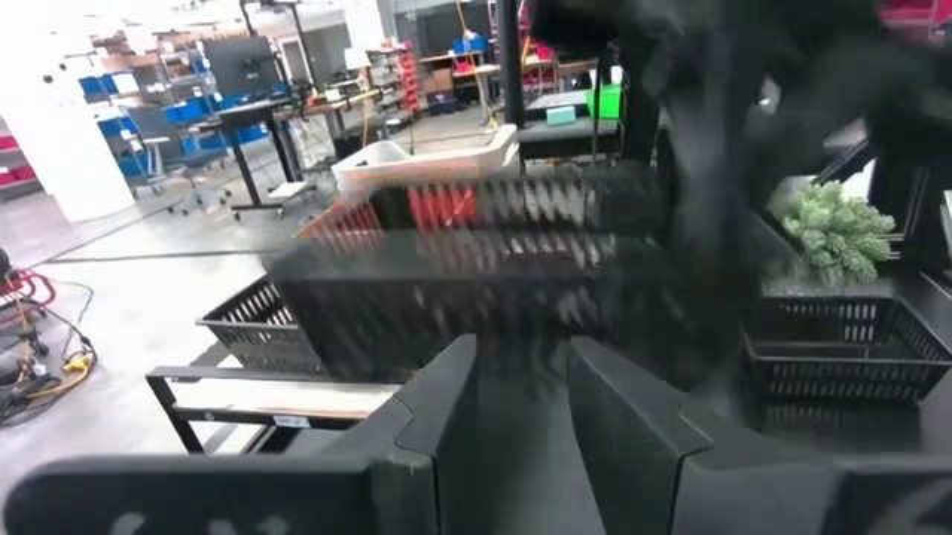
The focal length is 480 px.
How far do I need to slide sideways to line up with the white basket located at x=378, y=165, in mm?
Just about 118 millimeters to the left.
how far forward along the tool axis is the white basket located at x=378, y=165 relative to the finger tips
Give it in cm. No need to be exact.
41 centimeters from the fingertips.
